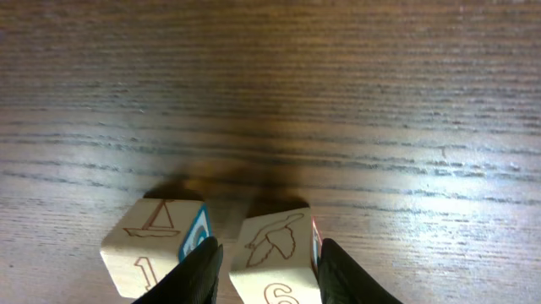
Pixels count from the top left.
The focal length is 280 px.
pre-approach TCP alignment for the bone-marked block located at [161, 230]: left 40 millimetres, then up 2 millimetres
remaining stroke from fingertips to the bone-marked block located at [161, 230]: 8 millimetres
